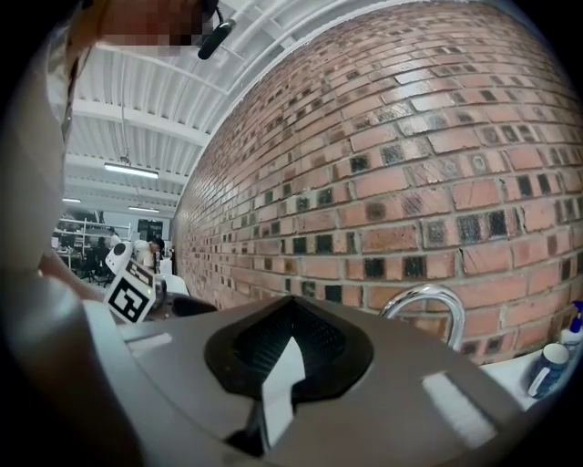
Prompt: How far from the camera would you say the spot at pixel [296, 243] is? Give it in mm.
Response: Roughly 397 millimeters from the viewpoint.

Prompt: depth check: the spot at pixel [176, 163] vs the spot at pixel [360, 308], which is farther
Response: Looks like the spot at pixel [176, 163].

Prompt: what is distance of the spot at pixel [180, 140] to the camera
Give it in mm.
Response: Estimated at 1840 millimeters.

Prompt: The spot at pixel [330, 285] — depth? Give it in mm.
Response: Maybe 319 millimeters.

